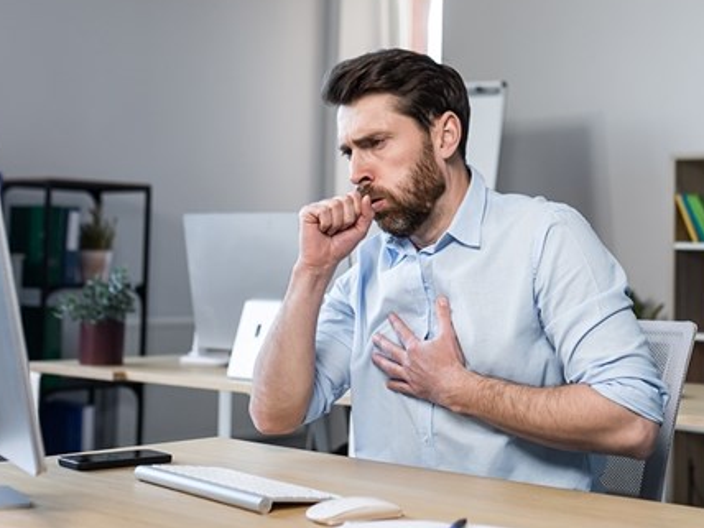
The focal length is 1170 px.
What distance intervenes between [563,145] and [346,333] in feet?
11.3

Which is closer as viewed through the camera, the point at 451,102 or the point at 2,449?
the point at 2,449

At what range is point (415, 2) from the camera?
6222 millimetres

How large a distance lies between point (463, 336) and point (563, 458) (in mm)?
241

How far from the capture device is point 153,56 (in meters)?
5.39

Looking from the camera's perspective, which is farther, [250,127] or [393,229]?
[250,127]

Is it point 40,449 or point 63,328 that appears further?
point 63,328

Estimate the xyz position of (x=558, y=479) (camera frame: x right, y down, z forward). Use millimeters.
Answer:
(314, 328, 1760)

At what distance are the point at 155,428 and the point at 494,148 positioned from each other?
1992mm

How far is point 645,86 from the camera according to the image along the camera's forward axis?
197 inches

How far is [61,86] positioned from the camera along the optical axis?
16.5 ft

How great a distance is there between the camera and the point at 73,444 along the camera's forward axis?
14.7 ft

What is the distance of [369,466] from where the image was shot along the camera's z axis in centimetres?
174

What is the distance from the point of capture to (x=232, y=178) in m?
5.72

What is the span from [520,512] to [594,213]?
12.8 feet

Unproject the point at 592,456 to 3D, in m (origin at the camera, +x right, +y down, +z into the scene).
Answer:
(0.38, 0.30, 1.80)

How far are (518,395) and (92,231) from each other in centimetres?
334

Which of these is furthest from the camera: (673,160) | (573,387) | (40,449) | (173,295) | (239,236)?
(173,295)

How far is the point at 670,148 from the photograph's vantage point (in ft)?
16.1

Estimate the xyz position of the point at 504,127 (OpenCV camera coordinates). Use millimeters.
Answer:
(718, -645, 5479)

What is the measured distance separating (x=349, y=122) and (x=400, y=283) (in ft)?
0.89

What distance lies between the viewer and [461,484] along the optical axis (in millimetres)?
1582

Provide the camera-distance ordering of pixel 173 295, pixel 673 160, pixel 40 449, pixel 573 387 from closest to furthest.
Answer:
pixel 40 449, pixel 573 387, pixel 673 160, pixel 173 295
